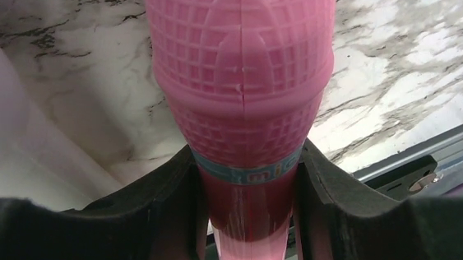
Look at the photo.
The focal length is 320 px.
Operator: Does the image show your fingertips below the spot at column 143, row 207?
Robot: No.
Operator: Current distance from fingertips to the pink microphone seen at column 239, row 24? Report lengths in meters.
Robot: Around 0.096 m to the pink microphone seen at column 239, row 24.
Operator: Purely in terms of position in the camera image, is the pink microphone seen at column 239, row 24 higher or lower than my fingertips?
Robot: The pink microphone seen at column 239, row 24 is higher in the camera image.
